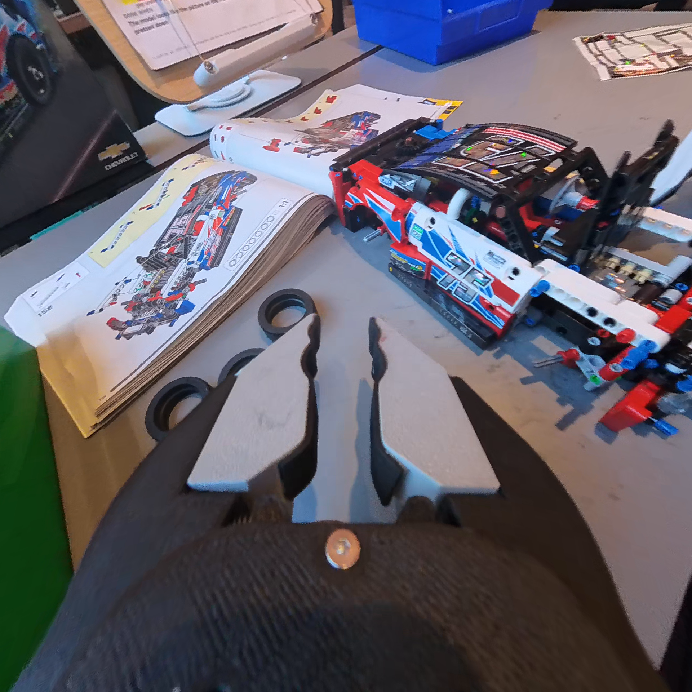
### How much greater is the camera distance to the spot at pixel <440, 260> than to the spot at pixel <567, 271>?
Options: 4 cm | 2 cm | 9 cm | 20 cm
4 cm

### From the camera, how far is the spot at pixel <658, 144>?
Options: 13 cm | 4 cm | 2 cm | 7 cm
13 cm

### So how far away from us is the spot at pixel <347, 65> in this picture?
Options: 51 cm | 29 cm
51 cm

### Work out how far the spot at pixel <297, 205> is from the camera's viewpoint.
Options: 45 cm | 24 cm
24 cm

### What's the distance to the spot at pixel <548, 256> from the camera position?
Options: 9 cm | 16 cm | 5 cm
16 cm

